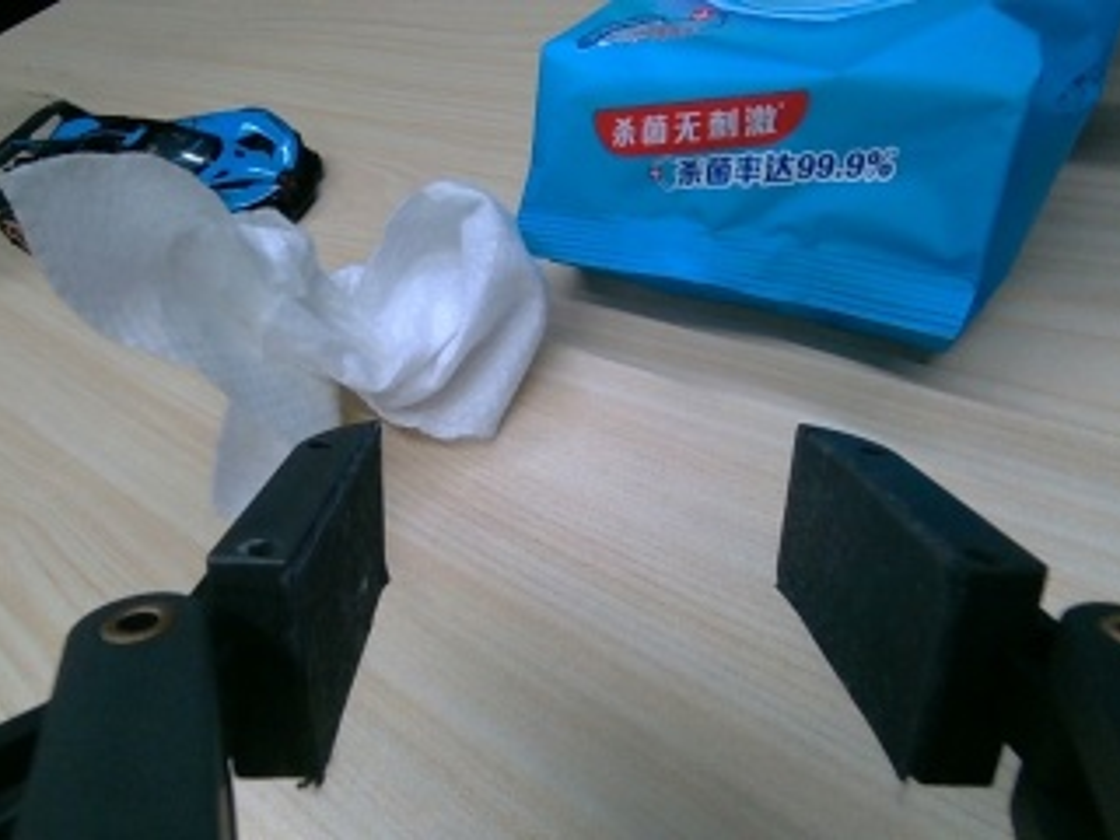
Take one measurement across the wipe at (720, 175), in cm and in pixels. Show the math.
Real size ≈ 11.4 cm
Edge pixels: (530, 175), (1051, 175)
Size in the image = 1051 - 530 = 521 px
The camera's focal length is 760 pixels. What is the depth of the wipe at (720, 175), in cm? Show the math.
Depth = focal length · real size / size in the image = 760 · 11.4 / 521 = 16.6 cm
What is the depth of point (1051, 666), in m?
0.06
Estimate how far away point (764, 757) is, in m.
0.13
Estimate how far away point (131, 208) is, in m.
0.15
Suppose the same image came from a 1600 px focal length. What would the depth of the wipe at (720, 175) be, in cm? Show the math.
Depth = focal length · real size / size in the image = 1600 · 11.4 / 521 = 35.0 cm
